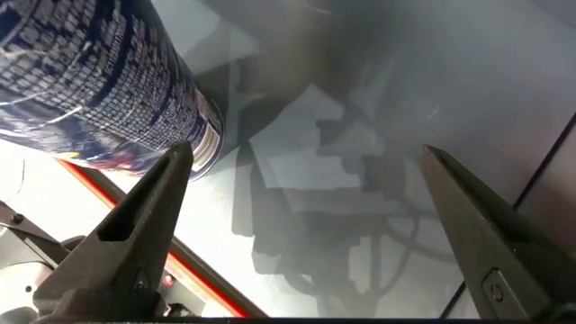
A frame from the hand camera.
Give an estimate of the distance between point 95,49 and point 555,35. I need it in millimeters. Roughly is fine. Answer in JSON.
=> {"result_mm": 304}
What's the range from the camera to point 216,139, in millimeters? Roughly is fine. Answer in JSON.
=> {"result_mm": 188}
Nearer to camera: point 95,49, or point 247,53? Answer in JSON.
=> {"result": "point 95,49"}
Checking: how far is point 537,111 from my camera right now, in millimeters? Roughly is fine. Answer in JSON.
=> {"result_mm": 221}
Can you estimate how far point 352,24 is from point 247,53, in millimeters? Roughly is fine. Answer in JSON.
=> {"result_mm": 85}
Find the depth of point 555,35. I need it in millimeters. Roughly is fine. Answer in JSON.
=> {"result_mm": 223}
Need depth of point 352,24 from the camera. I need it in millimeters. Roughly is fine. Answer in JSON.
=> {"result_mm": 227}
